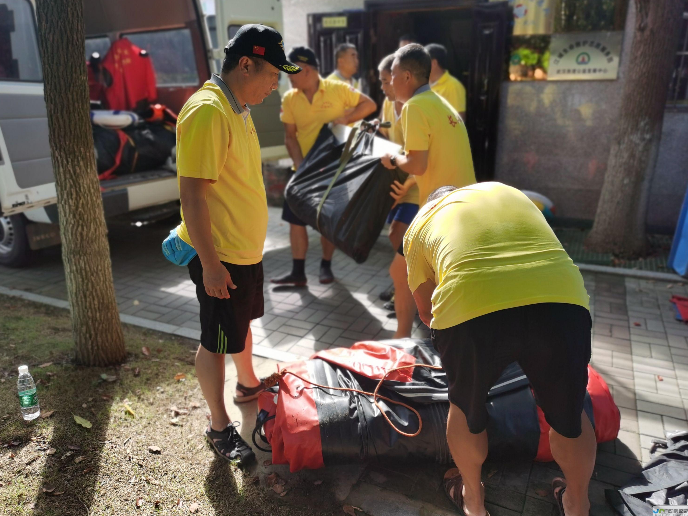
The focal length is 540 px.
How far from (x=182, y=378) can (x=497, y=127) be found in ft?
17.3

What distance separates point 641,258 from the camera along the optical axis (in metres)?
5.75

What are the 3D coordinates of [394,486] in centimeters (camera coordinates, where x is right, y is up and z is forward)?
(24, -109, 256)

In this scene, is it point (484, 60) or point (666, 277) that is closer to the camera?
point (666, 277)

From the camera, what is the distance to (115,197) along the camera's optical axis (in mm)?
5380

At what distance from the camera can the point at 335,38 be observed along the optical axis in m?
7.58

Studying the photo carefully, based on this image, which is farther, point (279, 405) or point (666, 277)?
point (666, 277)

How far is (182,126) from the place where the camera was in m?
2.27

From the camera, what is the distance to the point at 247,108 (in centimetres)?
253

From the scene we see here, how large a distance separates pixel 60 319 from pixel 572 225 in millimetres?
5925

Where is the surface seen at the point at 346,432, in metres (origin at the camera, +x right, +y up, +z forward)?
(0.01, -0.81, 2.51)

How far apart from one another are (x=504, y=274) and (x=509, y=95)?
5.62m

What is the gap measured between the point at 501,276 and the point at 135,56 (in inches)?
244

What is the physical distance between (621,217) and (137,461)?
5.25 meters

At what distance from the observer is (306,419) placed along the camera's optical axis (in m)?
2.52

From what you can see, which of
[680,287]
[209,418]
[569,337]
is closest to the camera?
[569,337]

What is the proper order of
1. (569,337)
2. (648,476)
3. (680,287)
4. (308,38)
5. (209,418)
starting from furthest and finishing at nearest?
(308,38)
(680,287)
(209,418)
(648,476)
(569,337)

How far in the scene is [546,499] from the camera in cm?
246

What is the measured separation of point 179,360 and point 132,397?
0.52 m

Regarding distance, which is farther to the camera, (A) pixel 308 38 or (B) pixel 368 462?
(A) pixel 308 38

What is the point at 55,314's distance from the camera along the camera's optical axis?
439 centimetres

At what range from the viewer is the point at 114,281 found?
532 centimetres

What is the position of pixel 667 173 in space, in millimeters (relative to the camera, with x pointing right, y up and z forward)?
(3816, 992, 6369)
